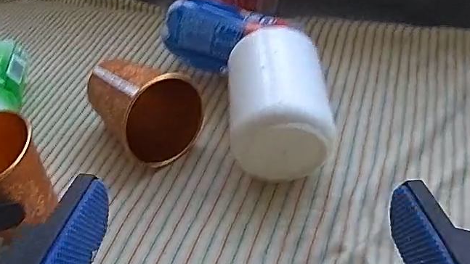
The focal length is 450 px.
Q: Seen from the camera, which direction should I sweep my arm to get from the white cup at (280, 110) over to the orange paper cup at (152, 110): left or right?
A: left
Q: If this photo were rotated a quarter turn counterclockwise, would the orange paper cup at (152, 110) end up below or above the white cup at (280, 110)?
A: below
